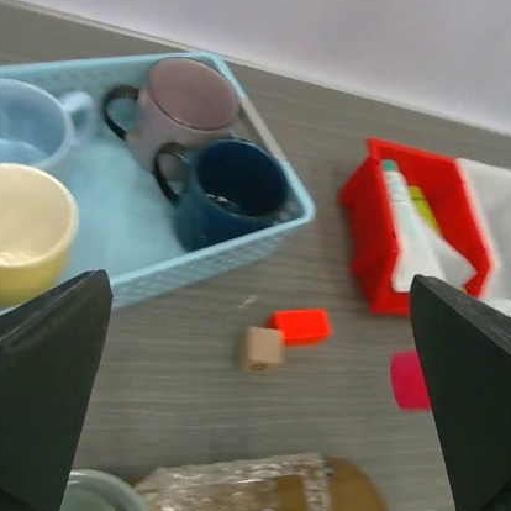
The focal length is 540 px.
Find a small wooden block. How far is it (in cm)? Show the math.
Pixel: (262, 342)
Edges: (262, 328), (262, 372)
Span in pixels = 372 - 328 = 44 px
Real span ~ 3.6 cm
Depth = focal length * real span / span in pixels = 540 * 3.6 / 44 = 44.2 cm
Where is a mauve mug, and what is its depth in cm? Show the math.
Pixel: (185, 100)
Edges: (119, 136), (228, 81)
Span in pixels = sqrt((228 - 119)**2 + (136 - 81)**2) = 122 px
Real span ~ 11.7 cm
Depth = focal length * real span / span in pixels = 540 * 11.7 / 122 = 51.8 cm
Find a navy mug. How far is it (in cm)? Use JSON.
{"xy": [222, 212], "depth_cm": 43.0}
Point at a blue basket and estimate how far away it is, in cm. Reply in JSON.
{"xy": [124, 206], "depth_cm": 49.6}
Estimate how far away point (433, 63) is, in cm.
73.7
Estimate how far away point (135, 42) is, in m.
0.625
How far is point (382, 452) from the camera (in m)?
0.468
